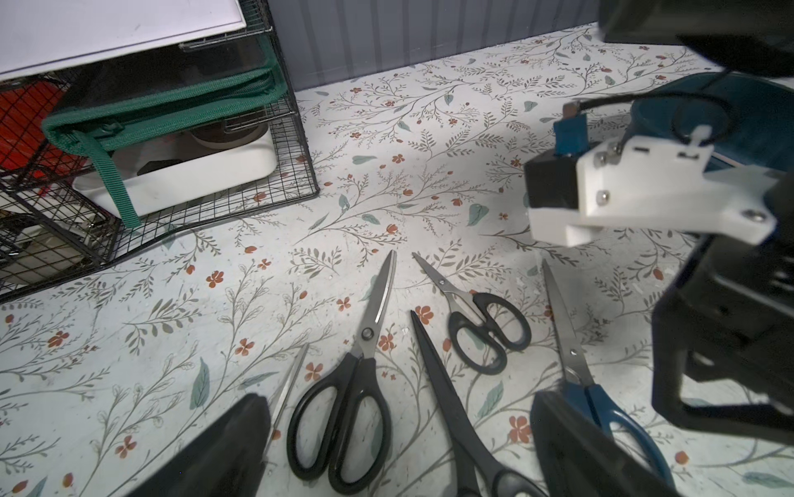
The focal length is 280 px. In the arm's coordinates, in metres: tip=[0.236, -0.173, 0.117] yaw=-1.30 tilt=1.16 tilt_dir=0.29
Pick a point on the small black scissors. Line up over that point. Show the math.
Small black scissors: at (489, 466)
Going straight down, the gripper lands at: (407, 446)
Error right in the picture ~ 0.049 m
Error up in the picture ~ -0.010 m
Picture right, in the arm's axes = (cos(yaw), sin(yaw)) = (cos(-1.30), sin(-1.30)) = (0.267, -0.964)
Picture up, in the arm's axes = (-sin(yaw), cos(yaw)) = (0.964, 0.267)
Move = error right * picture right + error up * picture up = 0.049 * (0.267, -0.964) + (-0.010) * (0.964, 0.267) = (0.003, -0.050) m
Goal = tip + move = (0.236, -0.173) + (0.003, -0.050) = (0.239, -0.223) m
Length of the move = sqrt(0.003**2 + (-0.050)**2) = 0.050 m
Lined up before the move (within 0.02 m)? 0.050 >= 0.02, so no
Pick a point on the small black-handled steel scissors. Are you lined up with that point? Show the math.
Small black-handled steel scissors: at (478, 301)
Going straight down, the gripper lands at: (407, 446)
Error right in the picture ~ 0.061 m
Error up in the picture ~ 0.091 m
Picture right, in the arm's axes = (cos(yaw), sin(yaw)) = (cos(-1.30), sin(-1.30)) = (0.267, -0.964)
Picture up, in the arm's axes = (-sin(yaw), cos(yaw)) = (0.964, 0.267)
Move = error right * picture right + error up * picture up = 0.061 * (0.267, -0.964) + 0.091 * (0.964, 0.267) = (0.104, -0.035) m
Goal = tip + move = (0.236, -0.173) + (0.104, -0.035) = (0.340, -0.208) m
Length of the move = sqrt(0.104**2 + (-0.035)**2) = 0.110 m
Lined up (within 0.02 m)? 0.110 >= 0.02, so no
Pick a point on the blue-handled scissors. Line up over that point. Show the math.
Blue-handled scissors: at (585, 396)
Going straight down, the gripper lands at: (407, 446)
Error right in the picture ~ 0.120 m
Error up in the picture ~ 0.025 m
Picture right, in the arm's axes = (cos(yaw), sin(yaw)) = (cos(-1.30), sin(-1.30)) = (0.267, -0.964)
Picture up, in the arm's axes = (-sin(yaw), cos(yaw)) = (0.964, 0.267)
Move = error right * picture right + error up * picture up = 0.120 * (0.267, -0.964) + 0.025 * (0.964, 0.267) = (0.056, -0.109) m
Goal = tip + move = (0.236, -0.173) + (0.056, -0.109) = (0.292, -0.282) m
Length of the move = sqrt(0.056**2 + (-0.109)**2) = 0.123 m
Lined up before the move (within 0.02 m)? 0.123 >= 0.02, so no
